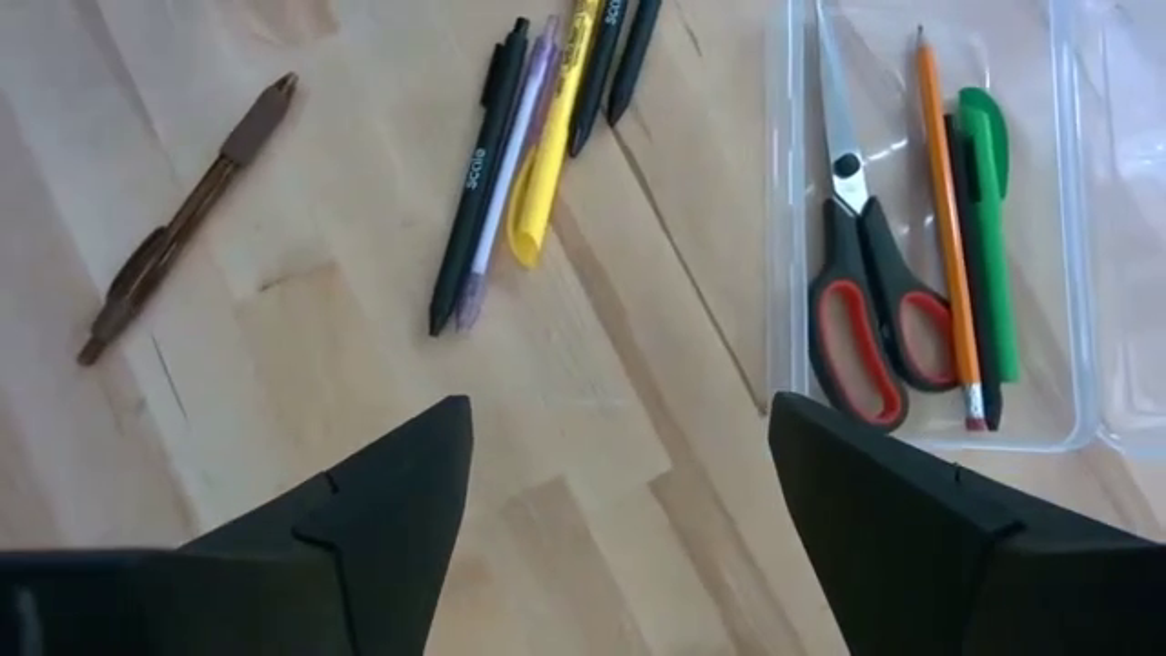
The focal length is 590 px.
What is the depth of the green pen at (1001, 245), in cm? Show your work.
Real size: about 13.1 cm
Edge pixels: (978, 88), (1020, 365)
Size in the image = sqrt((1020 - 978)^2 + (365 - 88)^2) = 280 px
Distance from the camera = focal length * real size / size in the image = 590 * 13.1 / 280 = 27.6 cm
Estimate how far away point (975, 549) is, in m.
0.06
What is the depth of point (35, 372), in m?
0.23
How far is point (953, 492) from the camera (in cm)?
6.9
